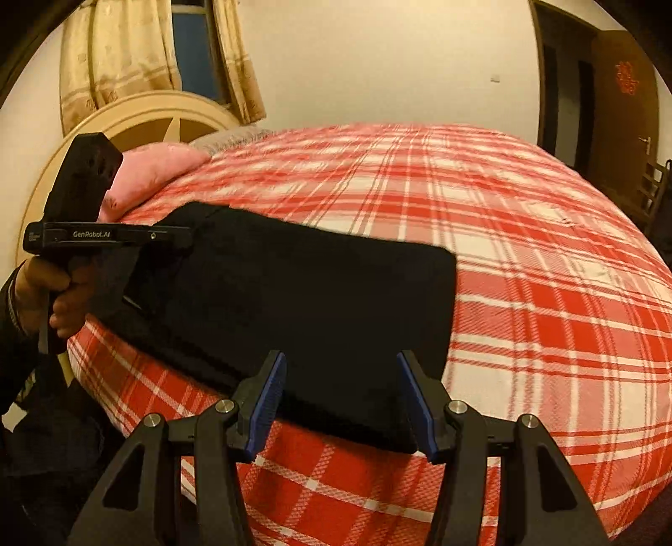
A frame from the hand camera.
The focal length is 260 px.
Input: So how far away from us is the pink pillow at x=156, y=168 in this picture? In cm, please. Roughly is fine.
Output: 67 cm.
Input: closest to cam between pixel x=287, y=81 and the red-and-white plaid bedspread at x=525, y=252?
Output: Should be the red-and-white plaid bedspread at x=525, y=252.
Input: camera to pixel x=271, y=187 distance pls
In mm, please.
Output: It's about 487 mm away.
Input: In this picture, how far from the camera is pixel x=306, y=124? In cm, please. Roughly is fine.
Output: About 202 cm.
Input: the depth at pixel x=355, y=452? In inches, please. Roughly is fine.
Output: It's about 5 in away.
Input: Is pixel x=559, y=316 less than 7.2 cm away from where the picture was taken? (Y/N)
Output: N
